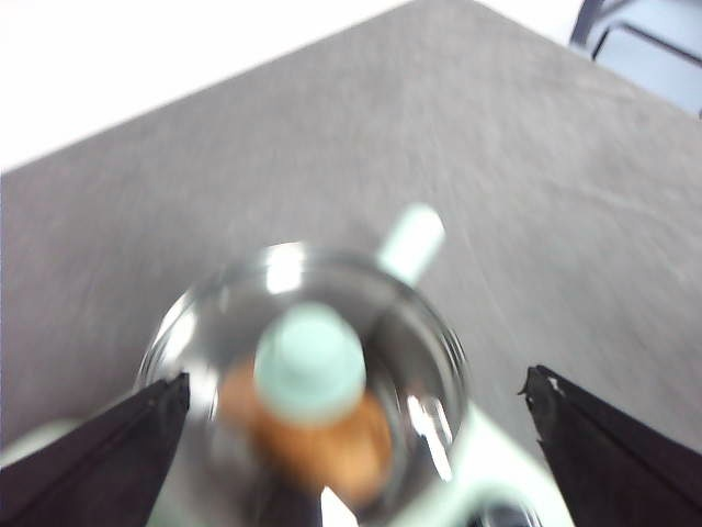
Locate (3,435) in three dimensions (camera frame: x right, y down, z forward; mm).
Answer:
(-246, 119, 344)

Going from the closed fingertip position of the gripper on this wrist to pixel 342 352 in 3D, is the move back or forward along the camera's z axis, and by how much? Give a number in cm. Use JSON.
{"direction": "forward", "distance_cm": 8.8}

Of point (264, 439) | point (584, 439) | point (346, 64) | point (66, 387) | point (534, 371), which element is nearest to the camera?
point (584, 439)

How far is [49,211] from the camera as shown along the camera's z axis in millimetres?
460

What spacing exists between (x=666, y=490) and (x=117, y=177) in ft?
1.701

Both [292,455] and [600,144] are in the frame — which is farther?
[600,144]

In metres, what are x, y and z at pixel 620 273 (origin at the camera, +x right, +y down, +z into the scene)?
(0.250, 0.010, 0.479)

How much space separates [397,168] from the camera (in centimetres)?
53.7

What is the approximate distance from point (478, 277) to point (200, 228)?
0.263 m

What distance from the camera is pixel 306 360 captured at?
0.203 meters

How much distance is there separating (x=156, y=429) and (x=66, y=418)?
0.308 m

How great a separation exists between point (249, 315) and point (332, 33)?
0.545m

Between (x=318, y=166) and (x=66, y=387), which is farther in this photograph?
(x=318, y=166)

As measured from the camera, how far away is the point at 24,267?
423 millimetres

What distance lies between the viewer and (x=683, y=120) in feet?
2.086

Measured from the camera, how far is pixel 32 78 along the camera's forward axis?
0.455m

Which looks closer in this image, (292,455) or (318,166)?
(292,455)

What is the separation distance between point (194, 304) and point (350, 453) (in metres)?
0.105

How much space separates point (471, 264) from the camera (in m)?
0.470

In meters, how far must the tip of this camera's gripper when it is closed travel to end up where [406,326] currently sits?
0.134

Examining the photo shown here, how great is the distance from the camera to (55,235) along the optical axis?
0.445m

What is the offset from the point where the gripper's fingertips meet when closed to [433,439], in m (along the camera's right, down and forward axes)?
(0.033, 0.052, 0.108)

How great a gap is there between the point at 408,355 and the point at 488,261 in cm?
24.9

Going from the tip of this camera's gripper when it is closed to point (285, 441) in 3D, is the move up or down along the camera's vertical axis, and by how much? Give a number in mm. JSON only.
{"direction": "down", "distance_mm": 53}

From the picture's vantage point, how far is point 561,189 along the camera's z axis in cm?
54.1

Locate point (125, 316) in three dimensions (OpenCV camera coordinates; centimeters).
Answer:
(-18.9, 4.3, 40.4)

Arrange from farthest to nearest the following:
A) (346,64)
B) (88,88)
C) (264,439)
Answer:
(346,64) > (88,88) > (264,439)
